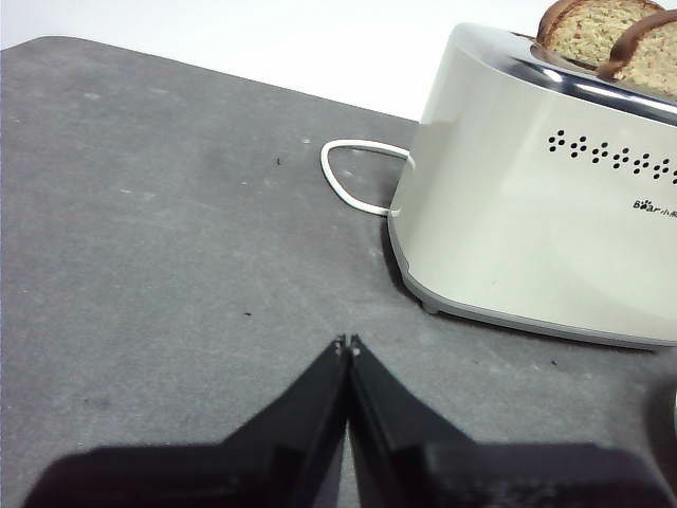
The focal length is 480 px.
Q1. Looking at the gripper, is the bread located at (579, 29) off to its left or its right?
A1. Right.

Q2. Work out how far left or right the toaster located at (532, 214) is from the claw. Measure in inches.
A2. Right 4.4 in.

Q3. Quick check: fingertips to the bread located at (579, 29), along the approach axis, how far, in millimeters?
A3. Roughly 263 mm.

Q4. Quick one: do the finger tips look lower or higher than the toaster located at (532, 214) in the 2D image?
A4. Lower.

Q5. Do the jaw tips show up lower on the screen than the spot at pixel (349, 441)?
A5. No.

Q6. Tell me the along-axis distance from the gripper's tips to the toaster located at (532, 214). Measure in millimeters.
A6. Roughly 179 mm.

